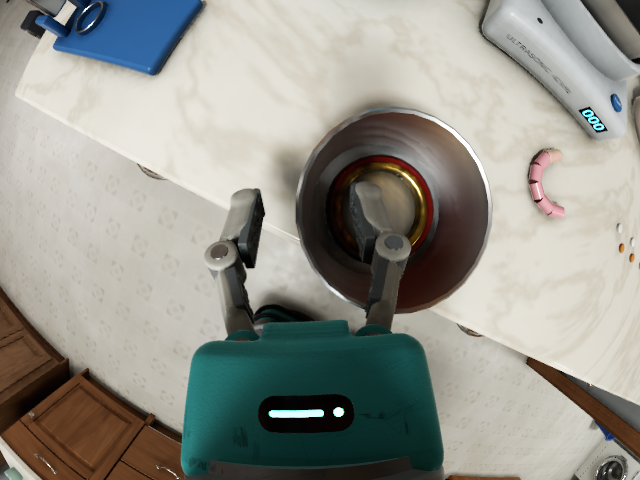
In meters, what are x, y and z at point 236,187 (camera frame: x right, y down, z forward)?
(-0.058, -0.037, 0.187)

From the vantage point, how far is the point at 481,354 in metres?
1.131

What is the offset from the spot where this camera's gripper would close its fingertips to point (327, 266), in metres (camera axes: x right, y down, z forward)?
(0.010, 0.027, 0.034)

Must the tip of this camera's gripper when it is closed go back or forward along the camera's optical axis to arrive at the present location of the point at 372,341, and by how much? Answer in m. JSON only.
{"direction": "back", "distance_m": 0.060}

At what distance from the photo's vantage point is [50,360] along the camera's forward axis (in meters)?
0.984

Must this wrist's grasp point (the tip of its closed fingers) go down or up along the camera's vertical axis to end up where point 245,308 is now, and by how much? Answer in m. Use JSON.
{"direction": "down", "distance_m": 0.034}

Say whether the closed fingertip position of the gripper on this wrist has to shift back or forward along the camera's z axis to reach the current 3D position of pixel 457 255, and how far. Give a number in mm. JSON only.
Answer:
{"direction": "forward", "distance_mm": 31}

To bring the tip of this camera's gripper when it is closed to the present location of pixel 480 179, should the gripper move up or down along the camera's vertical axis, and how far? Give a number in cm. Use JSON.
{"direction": "up", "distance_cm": 2.0}

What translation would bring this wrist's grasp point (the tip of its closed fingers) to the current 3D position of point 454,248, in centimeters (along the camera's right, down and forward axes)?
(8.8, 1.8, 3.7)

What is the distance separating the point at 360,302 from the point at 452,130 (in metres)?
0.099

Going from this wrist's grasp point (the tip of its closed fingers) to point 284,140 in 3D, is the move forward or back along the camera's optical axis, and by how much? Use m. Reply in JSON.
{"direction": "forward", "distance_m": 0.064}

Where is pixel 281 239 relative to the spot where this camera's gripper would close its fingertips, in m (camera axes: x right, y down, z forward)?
(-0.141, 0.011, 0.936)

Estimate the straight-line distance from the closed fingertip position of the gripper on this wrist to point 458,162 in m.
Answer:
0.093

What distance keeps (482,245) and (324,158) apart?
99 millimetres

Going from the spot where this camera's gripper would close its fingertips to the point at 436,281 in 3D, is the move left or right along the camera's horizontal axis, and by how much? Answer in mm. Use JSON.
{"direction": "right", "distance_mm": 73}

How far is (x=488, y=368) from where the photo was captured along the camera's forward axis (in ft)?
3.751

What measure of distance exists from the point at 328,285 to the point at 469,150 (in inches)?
3.93

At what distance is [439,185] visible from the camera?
17.7cm

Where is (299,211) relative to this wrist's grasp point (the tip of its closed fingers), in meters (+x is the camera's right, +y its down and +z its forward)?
(-0.003, -0.001, 0.007)

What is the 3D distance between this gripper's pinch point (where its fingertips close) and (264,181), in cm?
8.0
